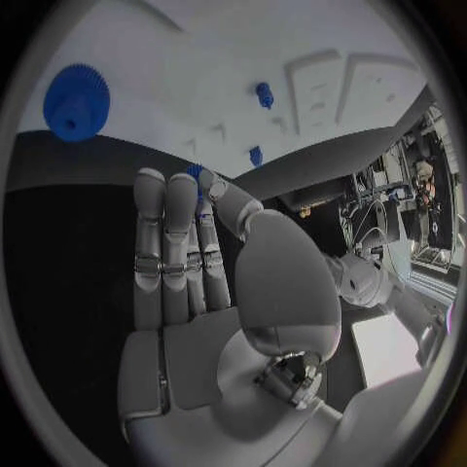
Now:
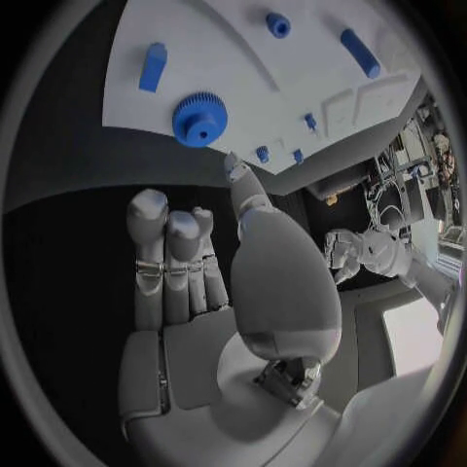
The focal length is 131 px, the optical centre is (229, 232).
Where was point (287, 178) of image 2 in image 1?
[250, 185]
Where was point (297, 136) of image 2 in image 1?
[248, 124]
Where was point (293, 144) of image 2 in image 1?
[243, 137]
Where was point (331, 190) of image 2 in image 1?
[305, 202]
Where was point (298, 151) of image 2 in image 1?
[256, 149]
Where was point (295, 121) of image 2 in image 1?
[239, 95]
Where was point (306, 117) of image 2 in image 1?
[259, 88]
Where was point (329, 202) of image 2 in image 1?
[302, 214]
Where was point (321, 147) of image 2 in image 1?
[290, 148]
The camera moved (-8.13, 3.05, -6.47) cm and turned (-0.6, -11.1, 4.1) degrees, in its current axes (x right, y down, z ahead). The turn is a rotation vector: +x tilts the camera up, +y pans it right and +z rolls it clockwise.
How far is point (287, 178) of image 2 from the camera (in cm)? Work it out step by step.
In image 1: (250, 185)
Lens distortion: too large to triangulate
Depth by eye: about 44.8 cm
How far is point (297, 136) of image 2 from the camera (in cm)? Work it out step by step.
In image 1: (248, 124)
Lens distortion: too large to triangulate
Depth by eye: about 20.0 cm
